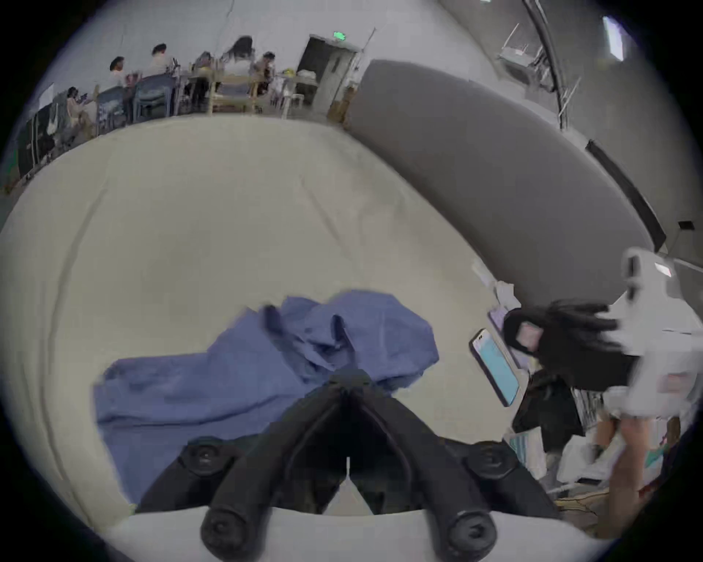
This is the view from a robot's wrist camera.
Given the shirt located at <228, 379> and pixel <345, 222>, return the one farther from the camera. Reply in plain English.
Ranking the shirt located at <228, 379> and pixel <345, 222> by depth, the farther comes out as pixel <345, 222>.
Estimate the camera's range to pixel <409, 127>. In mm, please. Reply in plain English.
The estimated depth of pixel <409, 127> from the camera is 674 millimetres.
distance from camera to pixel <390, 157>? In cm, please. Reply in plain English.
The range from the camera to pixel <390, 157> is 79.8 centimetres.
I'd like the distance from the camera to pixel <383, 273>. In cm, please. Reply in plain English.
In this image, the depth of pixel <383, 273> is roughly 36.8 centimetres.
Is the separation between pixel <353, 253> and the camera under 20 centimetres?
no
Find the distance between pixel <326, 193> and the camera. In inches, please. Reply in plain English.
The z-distance from the camera to pixel <326, 193> is 18.4 inches.
